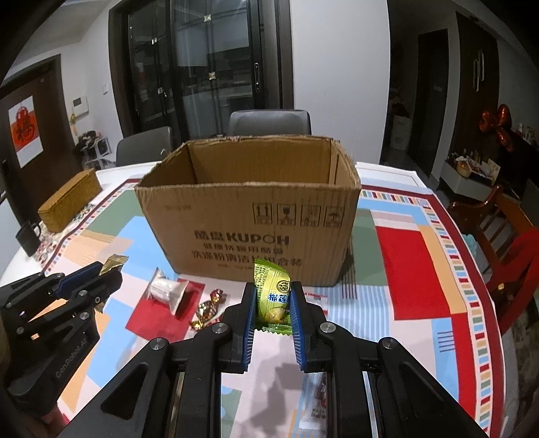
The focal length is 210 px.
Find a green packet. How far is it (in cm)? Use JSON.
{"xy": [272, 280], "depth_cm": 11.0}
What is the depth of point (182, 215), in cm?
19.7
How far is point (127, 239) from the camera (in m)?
0.35
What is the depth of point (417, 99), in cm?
207.5
